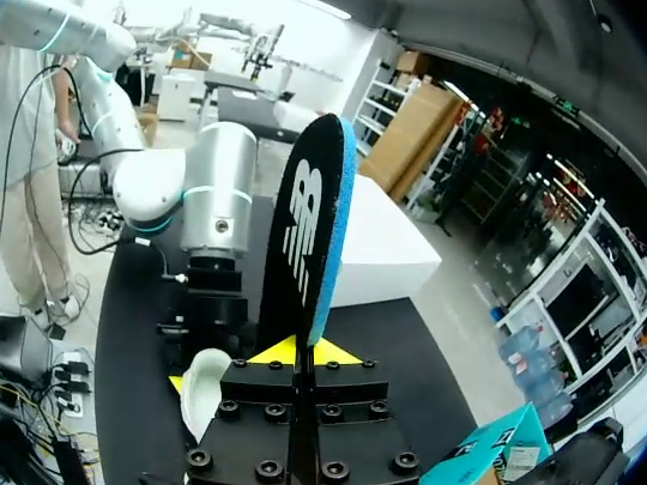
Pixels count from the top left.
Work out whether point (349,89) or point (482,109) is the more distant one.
Point (349,89).
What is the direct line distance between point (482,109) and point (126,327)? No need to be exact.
3936 millimetres.
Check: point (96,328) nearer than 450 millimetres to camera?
No.
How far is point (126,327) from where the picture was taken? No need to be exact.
298 millimetres.
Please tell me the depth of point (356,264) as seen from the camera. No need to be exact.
429 millimetres.
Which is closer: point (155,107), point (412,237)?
Point (412,237).
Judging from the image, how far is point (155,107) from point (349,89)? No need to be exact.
3401 millimetres.
